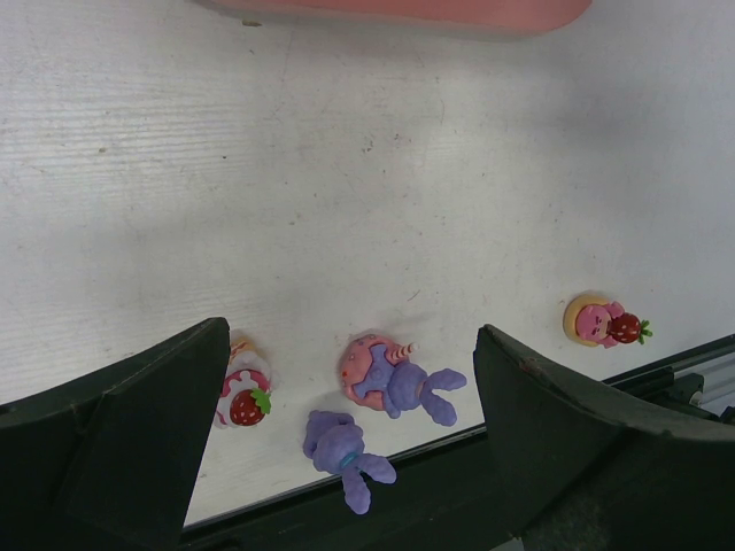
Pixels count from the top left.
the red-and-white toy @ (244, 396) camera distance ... 10 inches
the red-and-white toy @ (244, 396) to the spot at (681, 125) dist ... 21 inches
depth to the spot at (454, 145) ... 15 inches
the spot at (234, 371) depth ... 11 inches
